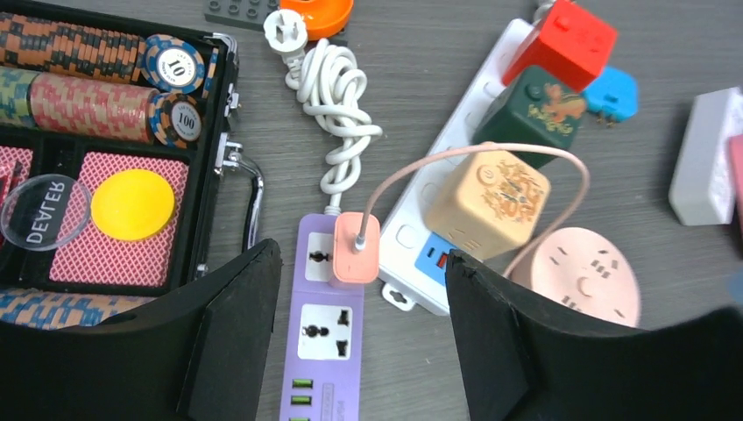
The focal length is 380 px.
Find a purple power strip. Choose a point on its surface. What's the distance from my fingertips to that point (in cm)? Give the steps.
Where the fingertips would meet: at (363, 258), depth ≈ 14.9 cm
Purple power strip: at (326, 316), depth ≈ 25.0 cm
Ahead = object depth − fingertip depth = 25.0 − 14.9 = 10.1 cm
Right of the fingertips ≈ -2.6 cm
Down from the fingertips ≈ 5.1 cm
Total distance = √(ahead² + right² + down²) = √(10.1² + (-2.6)² + 5.1²) = 11.6 cm
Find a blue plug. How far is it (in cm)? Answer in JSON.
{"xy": [610, 94], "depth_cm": 39.8}
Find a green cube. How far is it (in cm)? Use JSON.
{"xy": [534, 111], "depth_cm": 26.9}
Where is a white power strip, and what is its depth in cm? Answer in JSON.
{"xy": [413, 249], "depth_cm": 27.9}
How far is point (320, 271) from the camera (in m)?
0.258
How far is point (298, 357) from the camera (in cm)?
23.8
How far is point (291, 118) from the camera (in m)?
0.324
